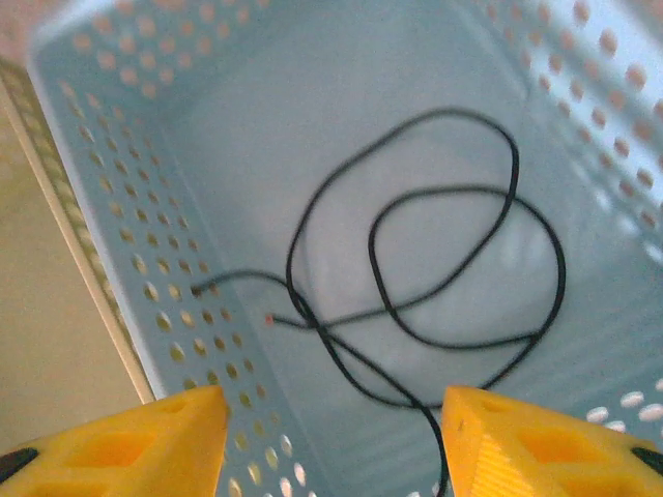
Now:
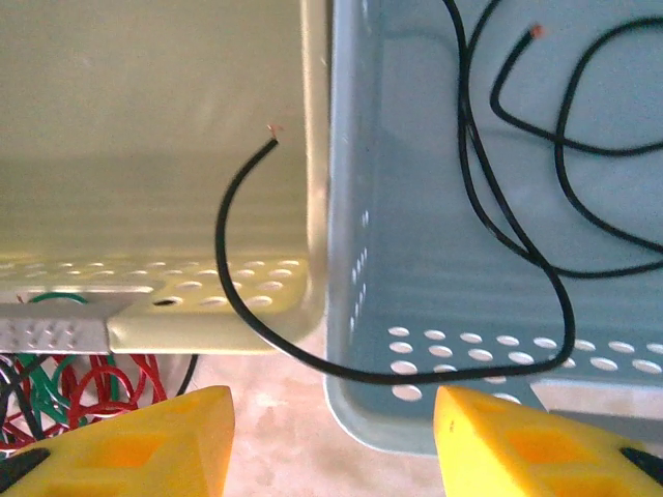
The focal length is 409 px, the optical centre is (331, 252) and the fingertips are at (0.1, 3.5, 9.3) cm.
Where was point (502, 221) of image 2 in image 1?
[387, 389]
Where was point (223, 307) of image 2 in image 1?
out of view
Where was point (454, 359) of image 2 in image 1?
out of view
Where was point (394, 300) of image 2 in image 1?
[348, 495]
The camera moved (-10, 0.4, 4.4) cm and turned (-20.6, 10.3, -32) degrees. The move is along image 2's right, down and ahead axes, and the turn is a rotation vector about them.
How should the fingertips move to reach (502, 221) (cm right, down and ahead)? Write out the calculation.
In image 1: (387, 389)
Lens distortion: small
Without the rotation = (387, 389) rotated by (20.6, -10.3, 32) degrees = (277, 233)
Parallax in x = 277 - 502 = -225 px
Pixels from centre = 277 - 331 = -54 px
Depth = (focal length × move right - pixels from centre × move ahead) / parallax = (409 × (-10) - (-54) × 4.4) / (-225) = (-4090 - (-237.6)) / (-225) = -3852.4 / (-225) = 17.1 cm
Right of the camera = (x - centre x) × depth / focal length = (502 - 331) × 17.1 / 409 = 7.1 cm
Down from the camera = (y - centre y) × depth / focal length = (221 - 252) × 17.1 / 409 = -1.3 cm
From the fingertips = (right, down, depth) - fingertips = (7.1, -1.3, 17.1) - (0.1, 3.5, 9.3) = (7.0, -4.8, 7.8) cm
Between the fingers? no
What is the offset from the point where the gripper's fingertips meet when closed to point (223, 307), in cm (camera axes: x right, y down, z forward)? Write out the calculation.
In image 1: out of view, so can't triangulate
Depth ≈ 11.7 cm
Right of the camera = (x - centre x) × depth / focal length = (223 - 331) × 11.7 / 409 = -3.1 cm
Down from the camera = (y - centre y) × depth / focal length = (307 - 252) × 11.7 / 409 = 1.6 cm
From the fingertips = (right, down, depth) - fingertips = (-3.1, 1.6, 11.7) - (0.1, 3.5, 9.3) = (-3.2, -1.9, 2.4) cm
Between the fingers? no
